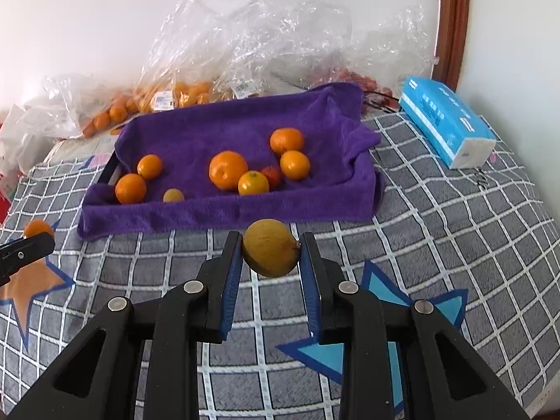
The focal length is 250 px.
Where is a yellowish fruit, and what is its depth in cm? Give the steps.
Pixel: (271, 248)
Edges: (253, 223), (286, 274)
Apparent size = √((286 - 253)² + (274 - 223)²) = 61 px
Real size ≈ 2.7 cm
Distance from the camera = focal length · real size / apparent size = 250 · 2.7 / 61 = 11.1 cm
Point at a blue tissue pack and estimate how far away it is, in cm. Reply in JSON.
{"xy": [447, 122], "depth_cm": 26.4}
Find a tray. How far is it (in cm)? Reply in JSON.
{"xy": [225, 214], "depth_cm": 23.8}
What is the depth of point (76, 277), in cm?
20.3
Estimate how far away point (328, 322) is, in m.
0.064
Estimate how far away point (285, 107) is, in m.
0.379
